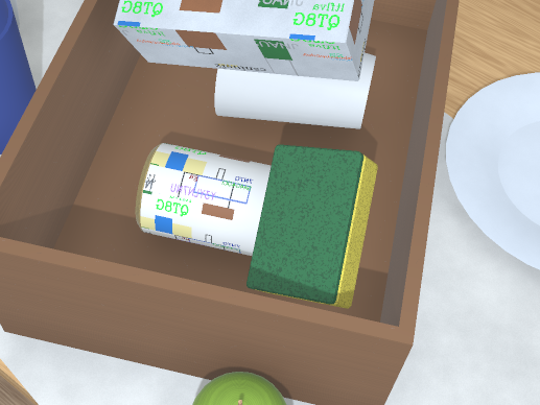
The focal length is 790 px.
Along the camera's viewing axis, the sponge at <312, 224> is 49.2 cm out.
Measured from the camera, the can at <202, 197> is 53.7 cm away.
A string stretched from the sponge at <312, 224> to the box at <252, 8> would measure 15.1 cm.
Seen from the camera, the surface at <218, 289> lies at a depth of 43.6 cm.
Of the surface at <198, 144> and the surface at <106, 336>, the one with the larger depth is the surface at <198, 144>.
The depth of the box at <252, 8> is 52.3 cm.
